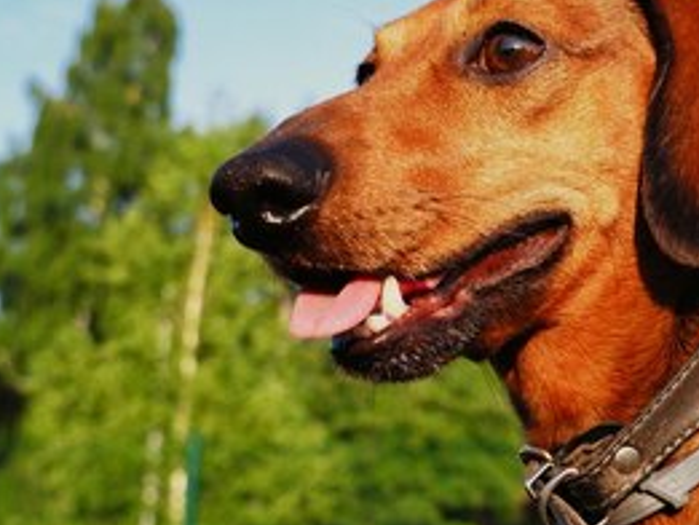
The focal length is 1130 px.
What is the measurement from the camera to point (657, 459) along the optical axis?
7.59 ft

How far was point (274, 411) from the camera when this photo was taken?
31.6ft

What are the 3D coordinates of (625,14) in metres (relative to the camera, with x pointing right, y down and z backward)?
(0.68, -0.61, -2.80)

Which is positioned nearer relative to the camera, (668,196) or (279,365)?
(668,196)

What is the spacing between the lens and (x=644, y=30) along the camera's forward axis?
2765 mm

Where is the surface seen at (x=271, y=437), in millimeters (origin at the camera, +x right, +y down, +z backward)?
(-656, 1493, -9560)

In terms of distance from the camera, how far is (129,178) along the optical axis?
1177 inches

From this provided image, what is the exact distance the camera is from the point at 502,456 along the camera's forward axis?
80.0ft

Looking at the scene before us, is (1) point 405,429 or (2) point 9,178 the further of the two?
(2) point 9,178

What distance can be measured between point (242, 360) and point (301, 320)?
794 centimetres

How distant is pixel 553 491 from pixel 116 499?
7.48 meters

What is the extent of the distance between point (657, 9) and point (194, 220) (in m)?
9.67

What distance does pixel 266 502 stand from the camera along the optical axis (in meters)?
9.30

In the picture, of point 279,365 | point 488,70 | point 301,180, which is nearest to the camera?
point 301,180

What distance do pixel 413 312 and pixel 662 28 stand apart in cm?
93

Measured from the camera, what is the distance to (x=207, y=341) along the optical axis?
10537 mm

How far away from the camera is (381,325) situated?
239cm

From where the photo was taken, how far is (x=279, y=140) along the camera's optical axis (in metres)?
2.46

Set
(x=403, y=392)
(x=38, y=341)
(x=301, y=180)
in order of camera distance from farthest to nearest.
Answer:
(x=38, y=341)
(x=403, y=392)
(x=301, y=180)

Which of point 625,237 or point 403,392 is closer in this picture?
point 625,237

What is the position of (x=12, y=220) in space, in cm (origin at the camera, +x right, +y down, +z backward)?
(-887, -107, -3027)

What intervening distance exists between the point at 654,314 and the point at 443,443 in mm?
21803

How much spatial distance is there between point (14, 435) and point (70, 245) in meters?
5.08
